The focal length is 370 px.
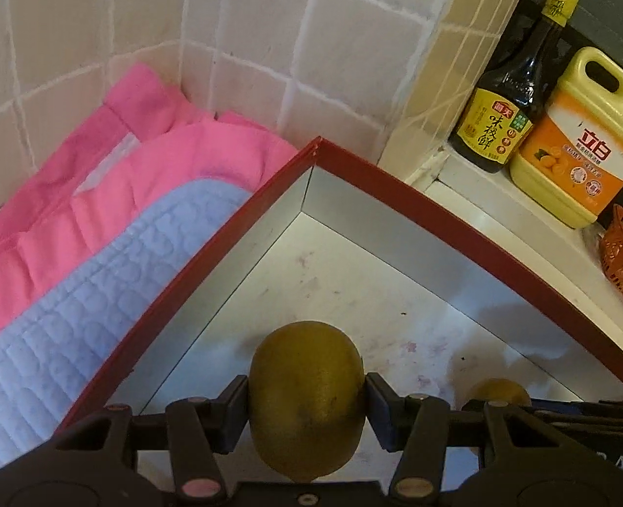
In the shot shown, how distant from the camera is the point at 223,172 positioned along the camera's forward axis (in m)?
0.24

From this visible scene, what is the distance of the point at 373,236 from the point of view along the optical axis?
0.766 feet

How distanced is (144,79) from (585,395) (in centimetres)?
41.7

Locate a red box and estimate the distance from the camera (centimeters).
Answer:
[451, 216], 19.1 centimeters

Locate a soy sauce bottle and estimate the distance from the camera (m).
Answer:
[509, 94], 0.350 m

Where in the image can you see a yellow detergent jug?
[585,147]

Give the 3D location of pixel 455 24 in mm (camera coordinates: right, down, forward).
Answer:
(87, -143, 179)

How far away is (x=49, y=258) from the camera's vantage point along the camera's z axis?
196mm

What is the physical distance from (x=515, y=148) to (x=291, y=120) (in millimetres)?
302

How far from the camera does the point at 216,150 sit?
244 millimetres

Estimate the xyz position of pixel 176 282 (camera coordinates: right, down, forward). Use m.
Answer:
(-0.055, 0.011, 0.141)

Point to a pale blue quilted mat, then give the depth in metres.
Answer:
[76,324], 0.186 metres

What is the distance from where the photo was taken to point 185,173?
0.25 metres

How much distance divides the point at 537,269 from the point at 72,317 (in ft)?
1.59

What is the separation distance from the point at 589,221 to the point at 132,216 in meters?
0.52

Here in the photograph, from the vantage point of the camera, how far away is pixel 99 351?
0.18 metres

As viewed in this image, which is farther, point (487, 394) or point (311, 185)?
point (311, 185)

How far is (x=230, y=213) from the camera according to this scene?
24.1 centimetres

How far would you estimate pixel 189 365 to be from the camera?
0.18 metres

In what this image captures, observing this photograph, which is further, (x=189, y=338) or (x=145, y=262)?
(x=145, y=262)

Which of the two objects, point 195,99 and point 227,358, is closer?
point 227,358

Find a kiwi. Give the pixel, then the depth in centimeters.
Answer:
(305, 398), 11.7 centimeters
